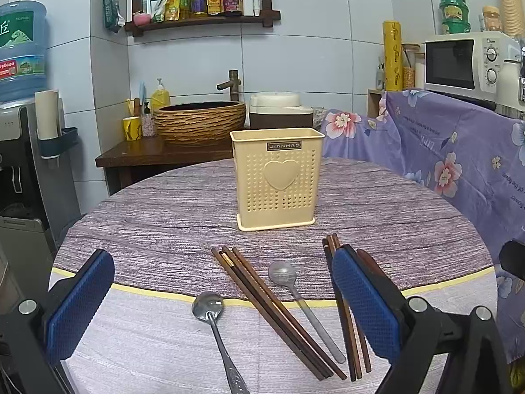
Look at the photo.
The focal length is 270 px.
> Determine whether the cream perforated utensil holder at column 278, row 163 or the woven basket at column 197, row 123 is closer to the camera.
cream perforated utensil holder
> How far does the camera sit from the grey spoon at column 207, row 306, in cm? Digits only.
28.4
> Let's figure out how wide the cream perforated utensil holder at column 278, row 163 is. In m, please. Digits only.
0.133
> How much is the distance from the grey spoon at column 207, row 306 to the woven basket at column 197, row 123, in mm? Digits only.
748
